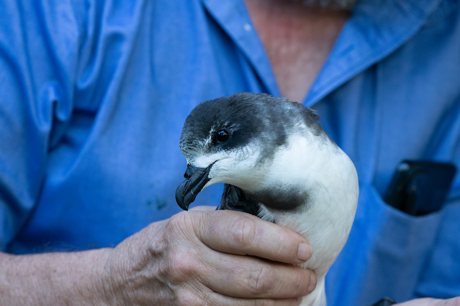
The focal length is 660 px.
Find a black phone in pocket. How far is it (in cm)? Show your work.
Position in the image: (419, 186)
Endpoints: (385, 201), (455, 169)
Apparent size = sqrt((455 - 385)^2 + (201 - 169)^2) = 77 px
Real size ≈ 6.0 cm
Depth = focal length * real size / apparent size = 660 * 6.0 / 77 = 51.4 cm
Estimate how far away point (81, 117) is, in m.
0.486
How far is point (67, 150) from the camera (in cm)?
48.2
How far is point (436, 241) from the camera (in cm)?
56.0
